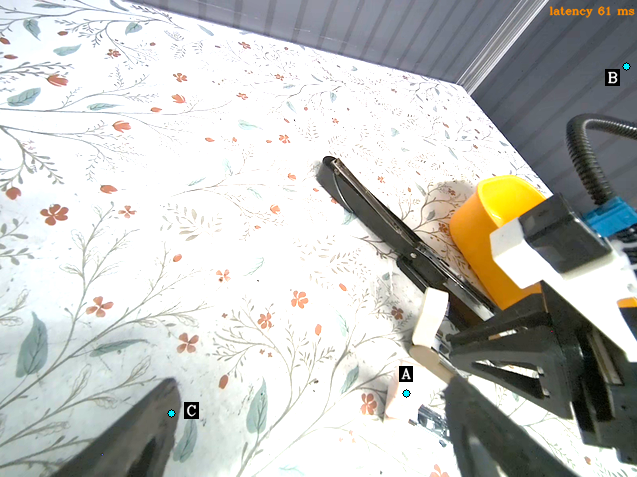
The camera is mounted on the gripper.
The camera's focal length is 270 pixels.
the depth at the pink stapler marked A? around 16.6 cm
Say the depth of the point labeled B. around 53.5 cm
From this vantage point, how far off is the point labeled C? around 8.8 cm
